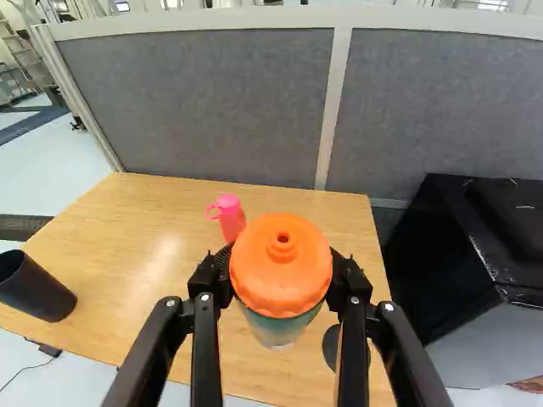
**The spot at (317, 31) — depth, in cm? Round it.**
approximately 48 centimeters

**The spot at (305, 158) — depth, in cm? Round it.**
approximately 72 centimeters

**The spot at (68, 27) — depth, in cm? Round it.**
approximately 54 centimeters

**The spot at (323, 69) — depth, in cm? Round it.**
approximately 53 centimeters

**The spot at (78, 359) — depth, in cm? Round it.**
approximately 95 centimeters

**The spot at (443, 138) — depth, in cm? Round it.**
approximately 60 centimeters

